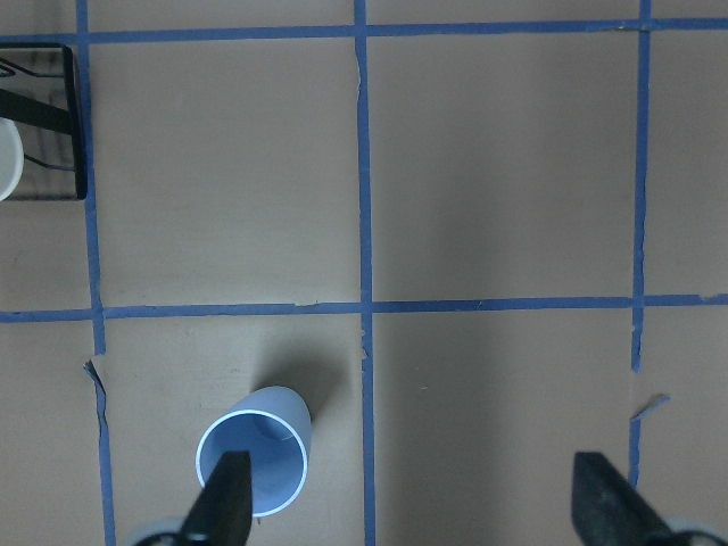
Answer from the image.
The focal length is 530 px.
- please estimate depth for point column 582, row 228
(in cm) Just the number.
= 46.6
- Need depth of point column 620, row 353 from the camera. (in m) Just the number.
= 0.474
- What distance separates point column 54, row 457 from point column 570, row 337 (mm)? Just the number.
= 485
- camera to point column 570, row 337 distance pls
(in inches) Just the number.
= 18.6
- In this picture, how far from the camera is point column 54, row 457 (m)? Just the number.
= 0.485
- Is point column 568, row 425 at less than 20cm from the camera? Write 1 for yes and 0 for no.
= 0
